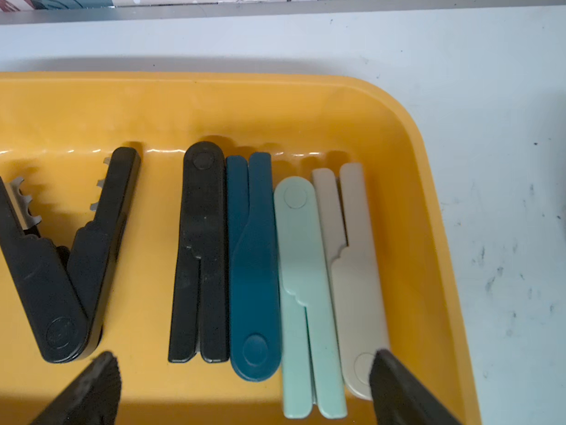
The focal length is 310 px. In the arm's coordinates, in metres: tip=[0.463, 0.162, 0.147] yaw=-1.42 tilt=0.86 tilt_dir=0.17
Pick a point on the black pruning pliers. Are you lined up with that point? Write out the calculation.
Black pruning pliers: pixel (62, 280)
Where the gripper would land if lowered vertically: (251, 347)
Error right in the picture ~ -0.122 m
Error up in the picture ~ 0.037 m
Picture right, in the arm's axes = (cos(yaw), sin(yaw)) = (cos(-1.42), sin(-1.42)) = (0.150, -0.989)
Picture up, in the arm's axes = (-sin(yaw), cos(yaw)) = (0.989, 0.150)
Move = error right * picture right + error up * picture up = -0.122 * (0.150, -0.989) + 0.037 * (0.989, 0.150) = (0.018, 0.126) m
New position = tip + move = (0.463, 0.162) + (0.018, 0.126) = (0.481, 0.288) m
Distance to move = sqrt(0.018**2 + 0.126**2) = 0.127 m
Lined up (within 0.02 m)? 0.127 >= 0.02, so no
